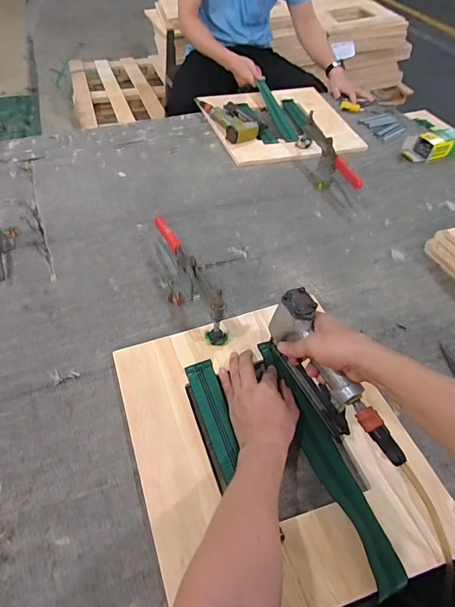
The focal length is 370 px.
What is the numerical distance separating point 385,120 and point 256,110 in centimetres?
41.5

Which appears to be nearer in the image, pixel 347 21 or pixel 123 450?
pixel 123 450

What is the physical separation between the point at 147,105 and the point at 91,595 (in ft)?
7.579

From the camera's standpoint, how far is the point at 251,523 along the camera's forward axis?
0.387 meters

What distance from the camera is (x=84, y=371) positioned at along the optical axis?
61.0 centimetres

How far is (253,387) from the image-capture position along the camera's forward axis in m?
0.559

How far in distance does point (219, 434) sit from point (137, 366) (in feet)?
0.575

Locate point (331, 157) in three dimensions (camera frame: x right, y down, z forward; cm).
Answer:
(26.4, -37.7, 98.1)

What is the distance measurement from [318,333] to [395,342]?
0.261 m

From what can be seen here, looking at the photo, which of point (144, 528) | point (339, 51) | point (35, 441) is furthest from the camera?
point (339, 51)

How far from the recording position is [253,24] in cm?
145.2

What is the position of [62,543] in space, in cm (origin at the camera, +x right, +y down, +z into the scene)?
(-21.4, 31.0, 45.9)

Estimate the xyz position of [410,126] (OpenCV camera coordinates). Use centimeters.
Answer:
(58.6, -57.6, 125.4)

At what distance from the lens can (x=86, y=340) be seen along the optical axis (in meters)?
0.646

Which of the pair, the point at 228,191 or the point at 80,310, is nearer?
the point at 80,310

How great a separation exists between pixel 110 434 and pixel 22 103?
2.480 m

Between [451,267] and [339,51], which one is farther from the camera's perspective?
[339,51]

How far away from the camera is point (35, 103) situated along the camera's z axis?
223.3cm

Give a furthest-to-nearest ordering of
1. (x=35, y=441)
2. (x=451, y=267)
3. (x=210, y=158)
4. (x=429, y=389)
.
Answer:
(x=210, y=158) > (x=451, y=267) > (x=35, y=441) > (x=429, y=389)

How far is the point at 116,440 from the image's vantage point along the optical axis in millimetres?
546

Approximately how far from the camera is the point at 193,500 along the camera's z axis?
49.7 cm

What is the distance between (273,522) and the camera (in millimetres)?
417

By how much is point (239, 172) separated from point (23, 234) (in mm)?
584
